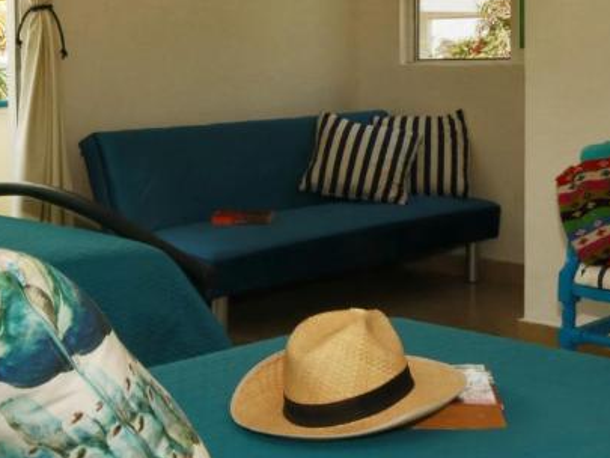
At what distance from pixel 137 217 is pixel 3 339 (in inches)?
145

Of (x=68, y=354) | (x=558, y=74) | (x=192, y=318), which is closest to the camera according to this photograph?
(x=68, y=354)

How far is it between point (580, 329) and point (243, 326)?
1.79 meters

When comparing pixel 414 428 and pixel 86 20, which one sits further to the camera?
pixel 86 20

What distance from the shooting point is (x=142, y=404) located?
1.25m

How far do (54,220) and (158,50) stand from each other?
991mm

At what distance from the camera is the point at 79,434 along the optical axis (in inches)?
46.6

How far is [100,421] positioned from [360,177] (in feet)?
14.0

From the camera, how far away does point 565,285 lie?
3.52 meters

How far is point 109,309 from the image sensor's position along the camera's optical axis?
2903mm

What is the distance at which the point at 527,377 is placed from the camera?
2031mm

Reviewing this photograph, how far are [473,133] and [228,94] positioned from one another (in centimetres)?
117

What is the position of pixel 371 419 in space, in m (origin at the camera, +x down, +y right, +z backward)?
(0.26, 0.09, -1.74)

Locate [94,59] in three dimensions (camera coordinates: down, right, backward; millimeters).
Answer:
(-701, -874, -4982)

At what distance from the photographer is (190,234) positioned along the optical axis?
15.4 feet

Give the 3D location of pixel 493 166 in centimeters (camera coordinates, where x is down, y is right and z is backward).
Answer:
(-29, 87, -569)

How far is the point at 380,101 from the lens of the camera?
611 centimetres

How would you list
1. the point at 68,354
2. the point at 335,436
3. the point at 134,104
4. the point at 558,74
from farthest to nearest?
the point at 134,104 → the point at 558,74 → the point at 335,436 → the point at 68,354

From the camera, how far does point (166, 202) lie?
4.91m

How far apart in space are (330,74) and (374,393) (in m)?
4.41

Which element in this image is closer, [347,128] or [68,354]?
[68,354]

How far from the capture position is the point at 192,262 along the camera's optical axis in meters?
3.49

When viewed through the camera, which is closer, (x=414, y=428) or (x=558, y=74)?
(x=414, y=428)
